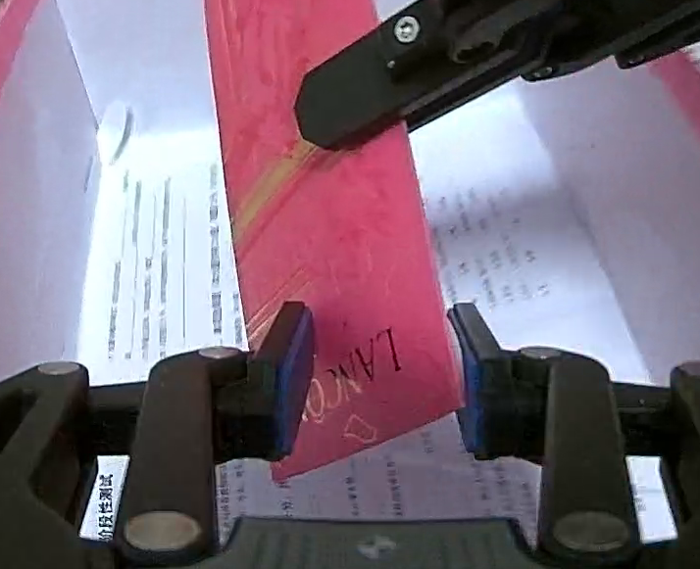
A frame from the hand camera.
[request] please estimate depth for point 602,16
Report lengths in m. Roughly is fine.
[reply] 0.13
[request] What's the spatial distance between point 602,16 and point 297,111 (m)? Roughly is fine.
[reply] 0.07
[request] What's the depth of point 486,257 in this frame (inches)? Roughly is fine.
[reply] 11
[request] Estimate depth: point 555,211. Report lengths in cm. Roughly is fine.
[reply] 29
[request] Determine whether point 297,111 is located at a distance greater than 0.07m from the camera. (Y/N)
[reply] Y
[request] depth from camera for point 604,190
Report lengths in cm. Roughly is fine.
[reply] 25
